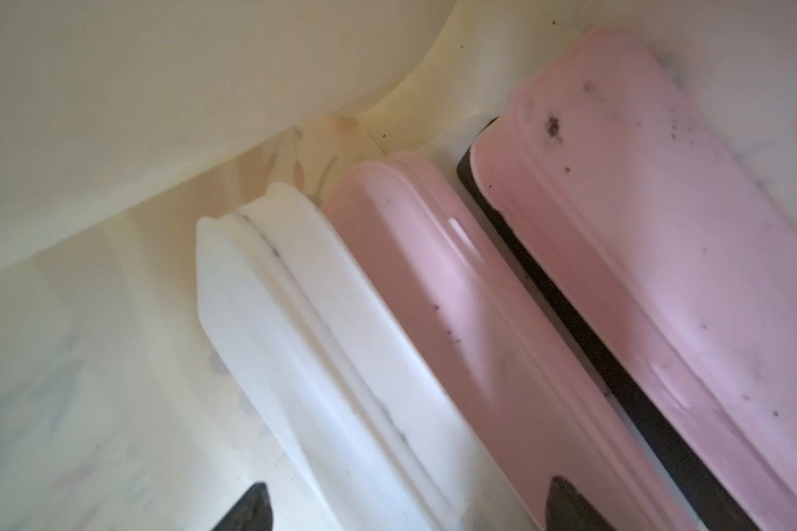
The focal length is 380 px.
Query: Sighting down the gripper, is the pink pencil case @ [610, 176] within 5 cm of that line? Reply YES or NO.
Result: NO
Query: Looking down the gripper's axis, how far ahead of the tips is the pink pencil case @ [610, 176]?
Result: Approx. 7.1 cm
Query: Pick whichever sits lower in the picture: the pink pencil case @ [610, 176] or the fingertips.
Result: The fingertips
